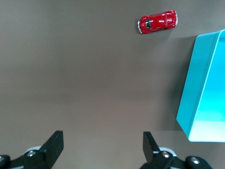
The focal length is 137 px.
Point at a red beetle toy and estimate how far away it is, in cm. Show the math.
Location: (157, 21)
Edges: (138, 26), (177, 18)
Apparent size = sqrt((177 - 138)^2 + (26 - 18)^2) = 40 px
True size ≈ 11.0 cm
Distance from the camera = focal length * true size / apparent size = 137 * 11.0 / 40 = 37.7 cm
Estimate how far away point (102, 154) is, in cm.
54.2
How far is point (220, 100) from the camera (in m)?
0.487
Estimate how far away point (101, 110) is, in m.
0.477
